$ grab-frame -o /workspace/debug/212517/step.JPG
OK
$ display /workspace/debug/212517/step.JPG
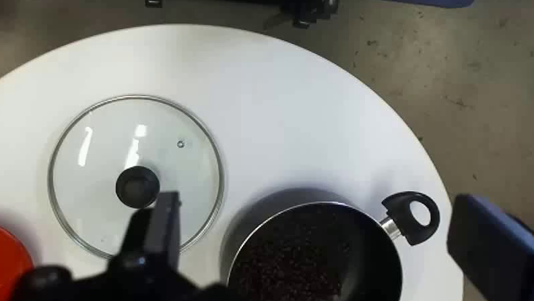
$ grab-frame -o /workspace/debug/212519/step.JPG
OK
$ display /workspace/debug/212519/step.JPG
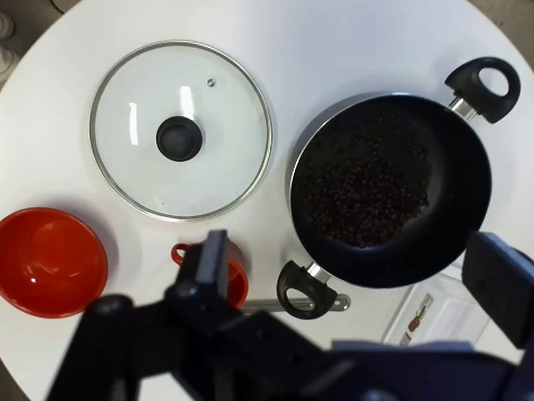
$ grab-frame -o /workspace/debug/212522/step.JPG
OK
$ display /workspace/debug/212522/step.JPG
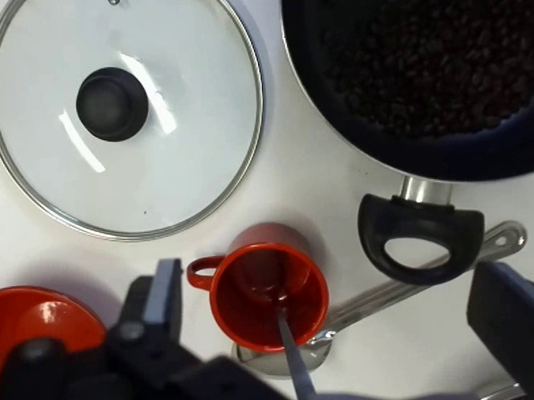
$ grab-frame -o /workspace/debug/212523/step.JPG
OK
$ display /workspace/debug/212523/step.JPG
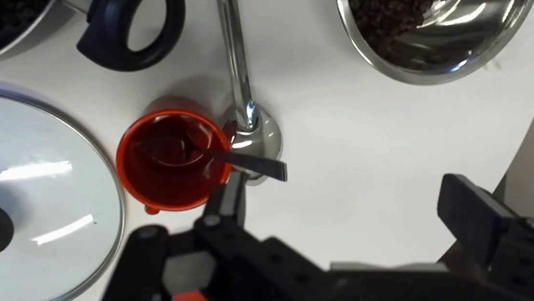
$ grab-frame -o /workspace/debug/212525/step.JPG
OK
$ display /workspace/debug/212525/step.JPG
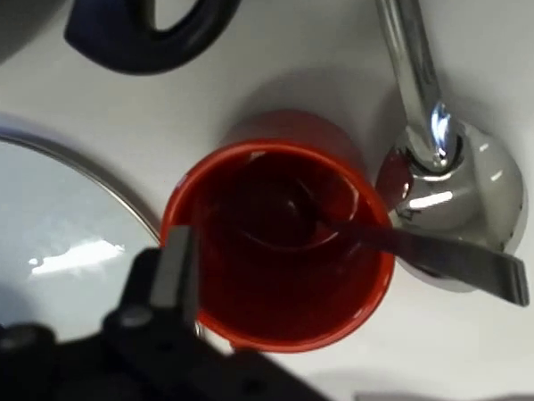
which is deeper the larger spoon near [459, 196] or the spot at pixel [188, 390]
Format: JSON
{"value": "larger spoon near [459, 196]"}
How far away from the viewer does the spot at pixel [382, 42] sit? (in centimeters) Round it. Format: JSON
{"value_cm": 31}
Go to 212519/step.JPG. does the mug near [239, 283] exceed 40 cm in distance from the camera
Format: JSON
{"value": true}
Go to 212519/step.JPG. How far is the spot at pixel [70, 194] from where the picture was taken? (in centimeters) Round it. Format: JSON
{"value_cm": 62}
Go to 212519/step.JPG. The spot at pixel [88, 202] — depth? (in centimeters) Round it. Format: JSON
{"value_cm": 62}
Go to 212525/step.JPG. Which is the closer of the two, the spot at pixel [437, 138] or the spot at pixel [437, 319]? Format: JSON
{"value": "spot at pixel [437, 138]"}
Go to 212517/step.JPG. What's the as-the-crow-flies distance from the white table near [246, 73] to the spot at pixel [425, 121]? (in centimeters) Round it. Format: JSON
{"value_cm": 106}
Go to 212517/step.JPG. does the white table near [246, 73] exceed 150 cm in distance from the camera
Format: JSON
{"value": false}
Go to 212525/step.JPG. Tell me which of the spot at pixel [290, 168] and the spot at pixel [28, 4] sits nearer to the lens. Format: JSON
{"value": "spot at pixel [28, 4]"}
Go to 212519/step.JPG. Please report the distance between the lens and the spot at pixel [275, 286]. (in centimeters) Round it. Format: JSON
{"value_cm": 68}
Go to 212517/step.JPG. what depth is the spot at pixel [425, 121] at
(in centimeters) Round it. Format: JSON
{"value_cm": 163}
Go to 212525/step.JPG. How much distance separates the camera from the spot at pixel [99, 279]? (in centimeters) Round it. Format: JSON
{"value_cm": 37}
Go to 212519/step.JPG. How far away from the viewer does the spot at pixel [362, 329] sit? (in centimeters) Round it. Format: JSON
{"value_cm": 70}
